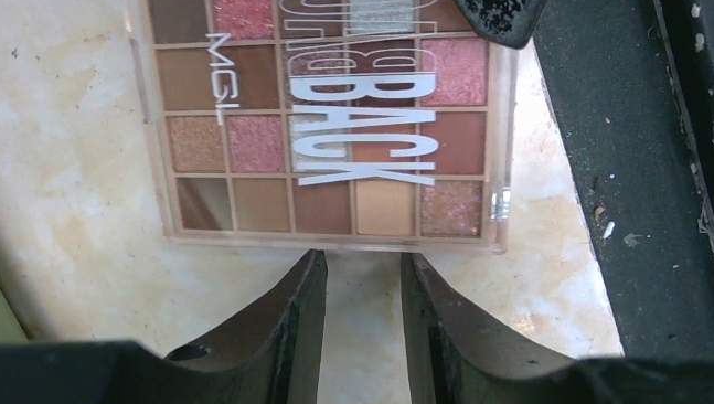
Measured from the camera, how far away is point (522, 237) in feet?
0.47

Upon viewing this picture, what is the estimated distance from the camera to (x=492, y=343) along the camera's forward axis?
0.08m

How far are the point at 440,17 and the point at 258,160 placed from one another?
0.07 meters

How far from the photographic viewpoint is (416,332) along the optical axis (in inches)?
4.25

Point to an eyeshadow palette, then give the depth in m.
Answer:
(329, 102), 0.137 m

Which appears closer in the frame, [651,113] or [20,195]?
[651,113]

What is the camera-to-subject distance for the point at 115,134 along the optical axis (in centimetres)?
16.1

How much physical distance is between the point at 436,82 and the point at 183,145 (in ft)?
0.27

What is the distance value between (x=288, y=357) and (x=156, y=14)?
117 millimetres

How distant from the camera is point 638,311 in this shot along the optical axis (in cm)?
14.6

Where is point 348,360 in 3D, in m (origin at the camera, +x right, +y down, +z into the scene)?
(-0.003, 0.055, 0.164)

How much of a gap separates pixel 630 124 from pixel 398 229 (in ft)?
0.24

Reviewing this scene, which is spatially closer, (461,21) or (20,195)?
(461,21)

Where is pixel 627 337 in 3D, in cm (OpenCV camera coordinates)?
(8.5, 4.3, 14.9)

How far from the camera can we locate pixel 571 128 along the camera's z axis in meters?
0.14

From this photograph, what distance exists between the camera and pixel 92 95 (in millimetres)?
159

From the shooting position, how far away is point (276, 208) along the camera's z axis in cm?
15.1
